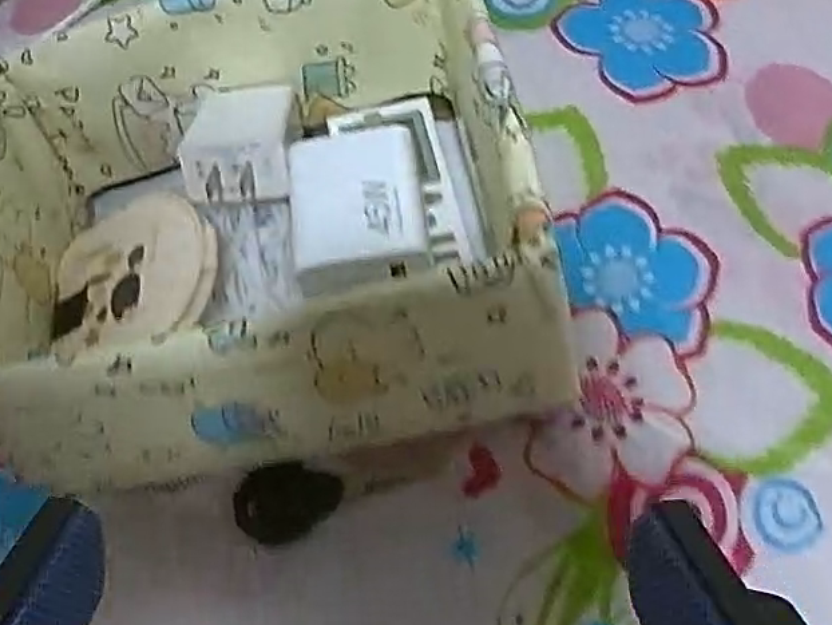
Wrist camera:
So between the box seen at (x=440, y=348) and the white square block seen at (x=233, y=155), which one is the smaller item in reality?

the white square block

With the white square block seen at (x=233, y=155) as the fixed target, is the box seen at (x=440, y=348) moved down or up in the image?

up

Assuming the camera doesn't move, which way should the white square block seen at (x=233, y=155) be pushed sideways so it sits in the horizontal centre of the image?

right

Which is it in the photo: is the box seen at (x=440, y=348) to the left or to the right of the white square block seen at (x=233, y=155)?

right

